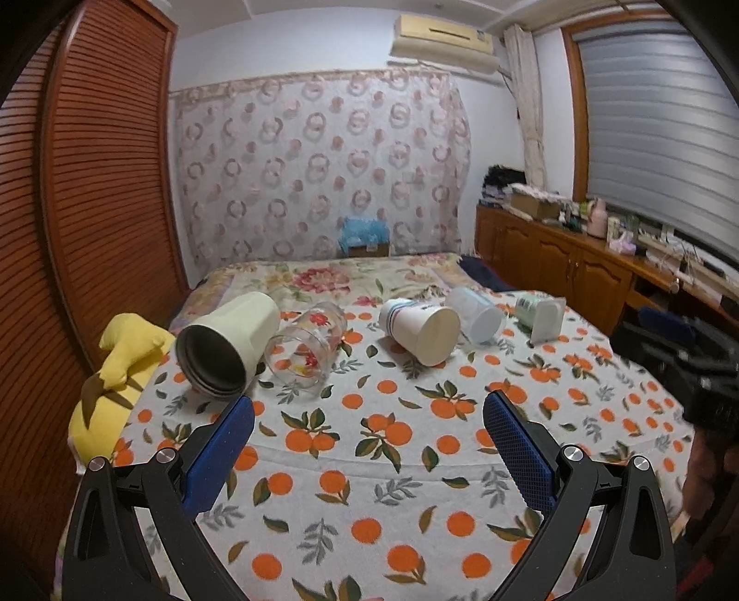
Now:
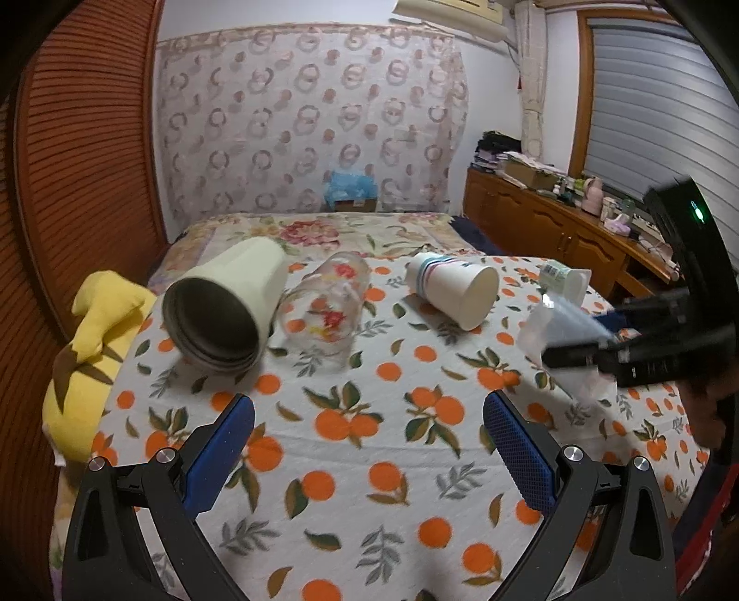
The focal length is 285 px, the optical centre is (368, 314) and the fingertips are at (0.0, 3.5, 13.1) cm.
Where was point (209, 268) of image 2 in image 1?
[210, 318]
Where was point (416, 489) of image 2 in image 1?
[356, 493]
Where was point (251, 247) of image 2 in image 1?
[247, 300]
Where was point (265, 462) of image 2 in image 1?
[243, 464]
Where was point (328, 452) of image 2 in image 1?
[291, 460]
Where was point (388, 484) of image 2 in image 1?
[334, 487]
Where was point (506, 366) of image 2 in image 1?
[462, 396]
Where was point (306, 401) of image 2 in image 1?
[282, 422]
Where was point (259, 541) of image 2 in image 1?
[229, 520]
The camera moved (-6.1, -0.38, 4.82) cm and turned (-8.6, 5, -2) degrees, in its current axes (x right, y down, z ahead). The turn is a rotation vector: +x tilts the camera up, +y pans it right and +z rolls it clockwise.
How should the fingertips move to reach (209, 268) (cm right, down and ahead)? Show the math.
Match in image 1: (210, 318)
Lens distortion: too large to triangulate
Depth by eye ≈ 18.2 cm
Right of the camera ≈ -11.6 cm
Down from the camera ≈ -3.3 cm
Offset = (right, down, depth) - fingertips = (-11.6, -3.3, 18.2) - (0.0, 3.5, 13.1) = (-11.6, -6.8, 5.1) cm
Between the fingers? no
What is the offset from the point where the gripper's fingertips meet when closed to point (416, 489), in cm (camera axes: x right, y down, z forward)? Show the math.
Match in image 1: (356, 493)
Lens distortion: too large to triangulate
Depth by eye ≈ 15.4 cm
Right of the camera ≈ 3.0 cm
Down from the camera ≈ 11.1 cm
Offset = (right, down, depth) - fingertips = (3.0, 11.1, 15.4) - (0.0, 3.5, 13.1) = (3.0, 7.6, 2.3) cm
Between the fingers? no
